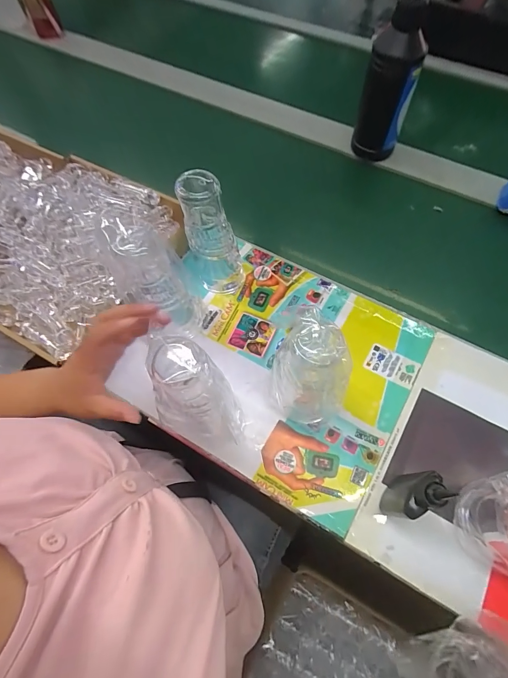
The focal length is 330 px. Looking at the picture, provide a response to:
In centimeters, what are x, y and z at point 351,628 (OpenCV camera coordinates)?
(23.7, 69.6, 74.0)

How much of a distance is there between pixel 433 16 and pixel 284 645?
1.479m

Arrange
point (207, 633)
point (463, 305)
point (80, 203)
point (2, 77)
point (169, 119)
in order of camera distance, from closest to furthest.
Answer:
point (207, 633) < point (80, 203) < point (463, 305) < point (169, 119) < point (2, 77)

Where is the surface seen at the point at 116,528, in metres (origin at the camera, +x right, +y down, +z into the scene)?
(-0.104, 0.146, 0.251)

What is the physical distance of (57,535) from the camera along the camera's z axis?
22.2 centimetres

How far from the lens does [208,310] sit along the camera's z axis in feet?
1.779

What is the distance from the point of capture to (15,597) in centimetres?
18.6

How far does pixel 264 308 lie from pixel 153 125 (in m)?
0.706

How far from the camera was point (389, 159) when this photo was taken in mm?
716

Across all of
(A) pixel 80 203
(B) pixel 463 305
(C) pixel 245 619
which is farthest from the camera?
(B) pixel 463 305

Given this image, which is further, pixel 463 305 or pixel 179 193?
pixel 463 305

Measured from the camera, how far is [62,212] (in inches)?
22.80

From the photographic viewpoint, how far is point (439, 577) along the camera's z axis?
1.156 ft

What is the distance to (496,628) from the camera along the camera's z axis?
0.347 meters

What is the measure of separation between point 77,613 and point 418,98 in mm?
1131

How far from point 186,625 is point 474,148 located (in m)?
1.264

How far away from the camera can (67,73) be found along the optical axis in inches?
38.32

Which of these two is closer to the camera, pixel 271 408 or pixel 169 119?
pixel 271 408

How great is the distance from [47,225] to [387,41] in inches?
24.91

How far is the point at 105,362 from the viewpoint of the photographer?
337 millimetres

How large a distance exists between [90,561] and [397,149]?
843mm

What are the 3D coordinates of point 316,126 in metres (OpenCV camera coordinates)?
(0.153, -0.498, 0.822)

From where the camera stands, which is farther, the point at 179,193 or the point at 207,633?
the point at 179,193
